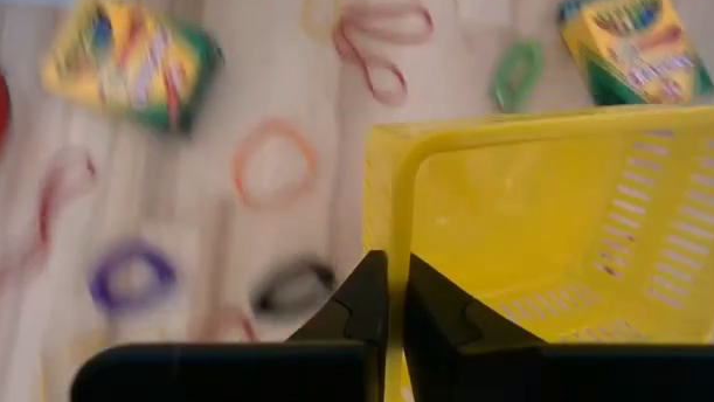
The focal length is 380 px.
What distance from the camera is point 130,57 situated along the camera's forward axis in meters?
0.25

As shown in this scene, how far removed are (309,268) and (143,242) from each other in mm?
117

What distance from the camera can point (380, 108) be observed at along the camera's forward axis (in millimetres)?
286

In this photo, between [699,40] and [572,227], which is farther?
[699,40]

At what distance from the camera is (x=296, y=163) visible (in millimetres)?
277

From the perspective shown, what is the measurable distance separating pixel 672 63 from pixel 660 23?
3.2cm

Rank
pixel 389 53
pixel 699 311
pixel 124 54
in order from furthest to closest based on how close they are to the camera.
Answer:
pixel 389 53 → pixel 124 54 → pixel 699 311

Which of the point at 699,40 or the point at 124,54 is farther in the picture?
the point at 699,40

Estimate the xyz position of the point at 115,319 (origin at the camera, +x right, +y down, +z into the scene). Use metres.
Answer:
(-0.164, 0.080, 0.253)

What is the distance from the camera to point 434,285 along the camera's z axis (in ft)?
0.27

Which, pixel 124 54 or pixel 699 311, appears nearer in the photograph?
pixel 699 311

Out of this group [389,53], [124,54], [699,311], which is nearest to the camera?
[699,311]

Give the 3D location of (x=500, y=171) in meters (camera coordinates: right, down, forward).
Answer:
(0.058, -0.012, 0.152)

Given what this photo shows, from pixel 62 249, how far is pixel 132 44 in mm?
149

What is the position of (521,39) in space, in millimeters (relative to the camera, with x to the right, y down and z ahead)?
(131, -129, 301)

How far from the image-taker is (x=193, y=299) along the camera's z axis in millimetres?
260

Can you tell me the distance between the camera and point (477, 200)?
15.3cm

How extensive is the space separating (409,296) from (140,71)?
25.3 centimetres

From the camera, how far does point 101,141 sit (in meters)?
0.27

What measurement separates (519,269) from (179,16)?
0.29m

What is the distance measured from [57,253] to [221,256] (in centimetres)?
11.2

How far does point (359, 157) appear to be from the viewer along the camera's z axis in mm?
280

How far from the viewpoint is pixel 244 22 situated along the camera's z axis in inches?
11.40
